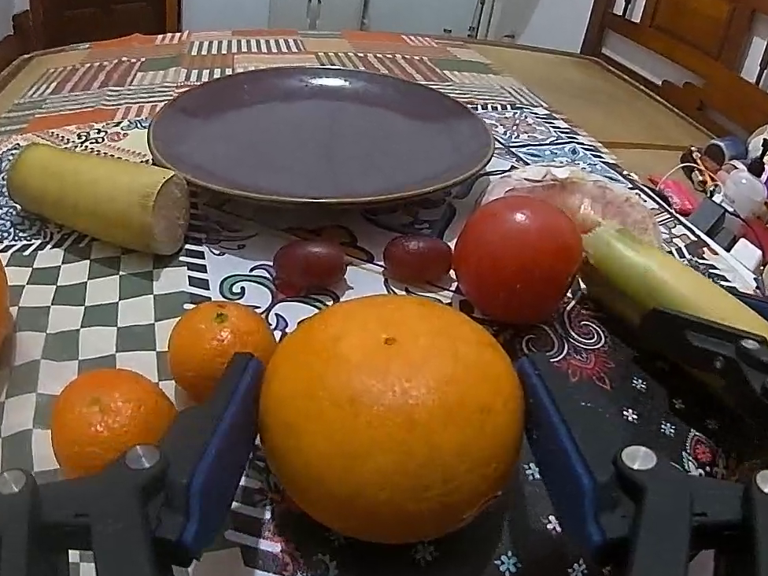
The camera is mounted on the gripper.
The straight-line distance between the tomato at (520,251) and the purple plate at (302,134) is 7 inches.
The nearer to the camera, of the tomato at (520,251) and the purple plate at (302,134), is the tomato.
